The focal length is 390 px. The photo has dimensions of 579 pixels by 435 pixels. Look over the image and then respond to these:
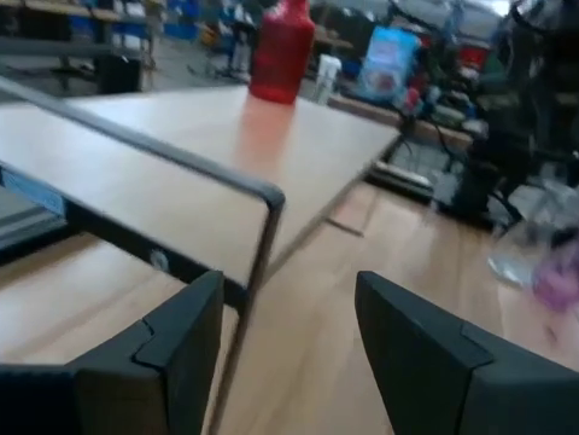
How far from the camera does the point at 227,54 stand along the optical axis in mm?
3993

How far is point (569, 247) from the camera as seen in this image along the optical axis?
48.9 centimetres

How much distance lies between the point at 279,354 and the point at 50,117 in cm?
22.4

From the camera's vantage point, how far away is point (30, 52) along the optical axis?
3.220 m

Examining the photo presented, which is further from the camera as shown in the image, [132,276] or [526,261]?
[526,261]

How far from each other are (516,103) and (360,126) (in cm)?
19.9

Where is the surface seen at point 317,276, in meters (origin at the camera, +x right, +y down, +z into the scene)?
(0.029, 0.061, 0.412)

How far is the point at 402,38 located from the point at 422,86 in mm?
239

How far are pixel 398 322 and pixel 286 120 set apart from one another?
1.012 feet

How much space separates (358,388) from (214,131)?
0.215 meters

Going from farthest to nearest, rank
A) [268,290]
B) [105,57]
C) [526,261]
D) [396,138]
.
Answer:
1. [105,57]
2. [526,261]
3. [396,138]
4. [268,290]

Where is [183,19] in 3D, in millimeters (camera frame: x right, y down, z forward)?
(-1097, -2043, 3971)

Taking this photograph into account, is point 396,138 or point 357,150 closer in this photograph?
point 357,150

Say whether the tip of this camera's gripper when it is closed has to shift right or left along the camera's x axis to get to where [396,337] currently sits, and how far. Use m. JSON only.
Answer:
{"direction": "right", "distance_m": 0.021}

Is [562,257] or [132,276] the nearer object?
[132,276]

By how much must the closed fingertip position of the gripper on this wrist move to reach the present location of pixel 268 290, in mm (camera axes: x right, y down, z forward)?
(-22, 49, 258)

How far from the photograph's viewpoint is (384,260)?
482mm

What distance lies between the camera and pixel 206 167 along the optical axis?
120mm

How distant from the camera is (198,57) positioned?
395.8cm

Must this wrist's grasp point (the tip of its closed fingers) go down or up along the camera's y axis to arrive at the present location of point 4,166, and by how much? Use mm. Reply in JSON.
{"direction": "up", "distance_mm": 41}

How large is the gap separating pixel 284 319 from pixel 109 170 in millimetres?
213

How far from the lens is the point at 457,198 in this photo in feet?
2.283

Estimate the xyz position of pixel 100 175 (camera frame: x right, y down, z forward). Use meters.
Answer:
(-0.082, -0.018, 0.164)

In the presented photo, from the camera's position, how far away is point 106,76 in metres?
3.284

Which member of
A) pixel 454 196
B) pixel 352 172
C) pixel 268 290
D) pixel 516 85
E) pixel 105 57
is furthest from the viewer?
pixel 105 57

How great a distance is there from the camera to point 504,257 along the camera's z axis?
21.74 inches

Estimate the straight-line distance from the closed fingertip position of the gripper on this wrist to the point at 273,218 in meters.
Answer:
0.022
